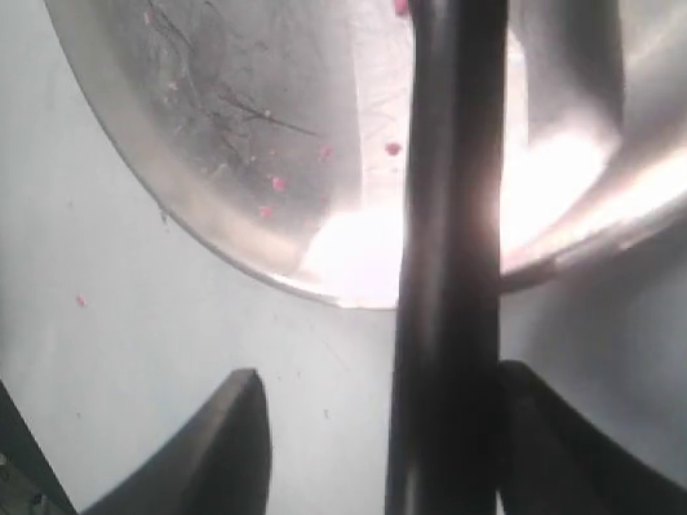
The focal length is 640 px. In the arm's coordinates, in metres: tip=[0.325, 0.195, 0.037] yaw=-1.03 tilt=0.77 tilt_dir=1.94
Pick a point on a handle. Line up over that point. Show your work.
Handle: at (448, 387)
Spot straight below the gripper: (488, 399)
Error right in the picture: about 0.018 m (as if seen from straight overhead; perspective puts the point's pixel left of the landing spot)
Error up in the picture: about 0.021 m
Picture right, in the arm's axes = (cos(yaw), sin(yaw)) = (cos(-1.03), sin(-1.03)) = (0.515, -0.857)
Picture up, in the arm's axes = (-sin(yaw), cos(yaw)) = (0.857, 0.515)
Move = error right * picture right + error up * picture up = 0.018 * (0.515, -0.857) + 0.021 * (0.857, 0.515) = (0.027, -0.005) m
Target = tip + move = (0.325, 0.195) + (0.027, -0.005) = (0.352, 0.190) m
Length of the move = sqrt(0.027^2 + (-0.005)^2) = 0.027 m
Lined up before the move (within 0.02 m)? 0.027 >= 0.02, so no
